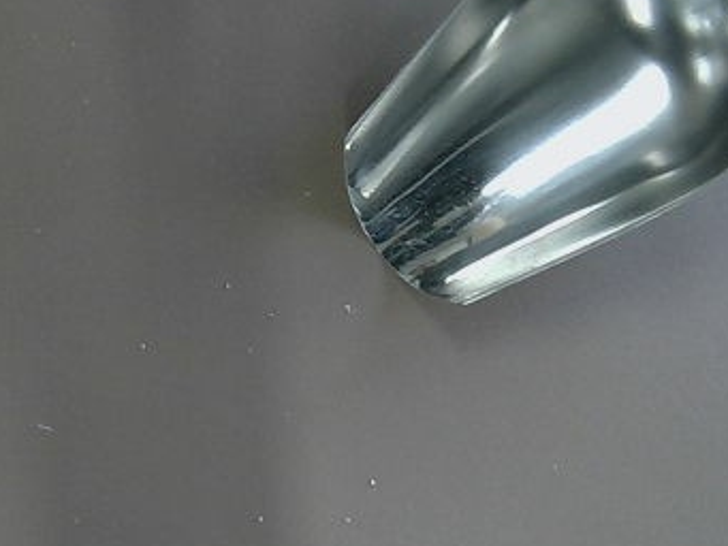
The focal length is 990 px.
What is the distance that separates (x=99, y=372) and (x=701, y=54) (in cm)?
23.1

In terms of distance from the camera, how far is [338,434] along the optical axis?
350mm

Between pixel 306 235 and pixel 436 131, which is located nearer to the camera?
pixel 436 131

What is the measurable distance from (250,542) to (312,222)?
11.7 cm

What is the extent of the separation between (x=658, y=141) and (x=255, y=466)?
0.580ft

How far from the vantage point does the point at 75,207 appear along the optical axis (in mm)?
359

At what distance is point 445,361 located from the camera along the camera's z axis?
34.9 centimetres

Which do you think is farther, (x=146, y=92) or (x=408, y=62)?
(x=146, y=92)

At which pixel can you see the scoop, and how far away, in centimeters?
[579, 88], 32.0 centimeters

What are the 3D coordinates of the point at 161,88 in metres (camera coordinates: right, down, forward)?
(-0.072, -0.066, 0.359)

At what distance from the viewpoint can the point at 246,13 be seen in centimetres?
35.8

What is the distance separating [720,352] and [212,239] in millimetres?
184

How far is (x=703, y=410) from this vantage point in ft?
1.13

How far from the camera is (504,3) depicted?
0.32 meters

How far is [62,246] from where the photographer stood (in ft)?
1.18

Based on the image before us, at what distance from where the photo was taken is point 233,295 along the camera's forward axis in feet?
1.16

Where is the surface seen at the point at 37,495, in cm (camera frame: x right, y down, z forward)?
(-11.9, 8.1, 35.5)
